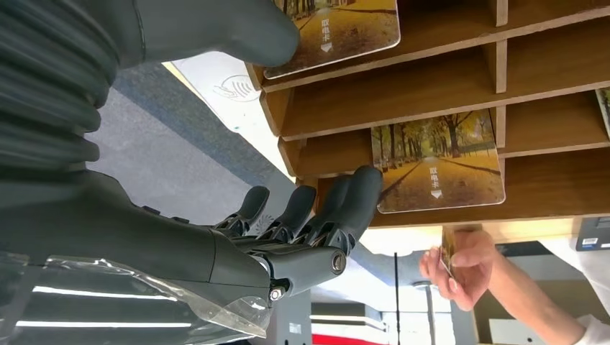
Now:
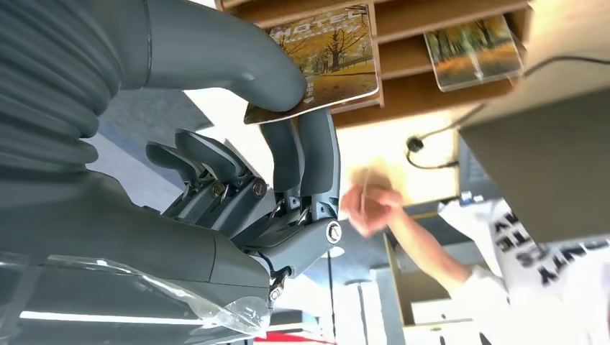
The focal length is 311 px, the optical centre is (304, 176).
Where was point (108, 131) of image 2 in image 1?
[182, 130]
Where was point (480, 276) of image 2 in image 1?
[599, 337]
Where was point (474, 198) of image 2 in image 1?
[601, 245]
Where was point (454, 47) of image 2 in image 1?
out of view
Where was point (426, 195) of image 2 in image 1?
[528, 236]
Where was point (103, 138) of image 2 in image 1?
[179, 136]
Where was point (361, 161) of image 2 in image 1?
hidden
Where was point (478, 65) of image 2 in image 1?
out of view
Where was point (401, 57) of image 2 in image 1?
[545, 122]
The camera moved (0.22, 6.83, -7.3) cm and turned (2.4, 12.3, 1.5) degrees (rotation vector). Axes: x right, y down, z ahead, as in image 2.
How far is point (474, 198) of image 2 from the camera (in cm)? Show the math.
In image 1: (601, 245)
Lens distortion: small
Without the rotation = (601, 245) rotated by (-2.4, -12.3, -1.5) degrees = (497, 241)
Disparity in y = 241 − 198 = 43 px
Pixels from centre = 241 − 176 = 65 px
Depth = (focal length × move down − pixels from centre × move ahead) ÷ disparity = (311 × 6.83 − 65 × (-7.3)) ÷ 43 = (2124.13 − (-474.5)) ÷ 43 = 2598.63 ÷ 43 = 60.4 cm
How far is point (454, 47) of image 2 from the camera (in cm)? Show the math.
In image 1: out of view, so can't triangulate
Depth ≈ 21.5 cm
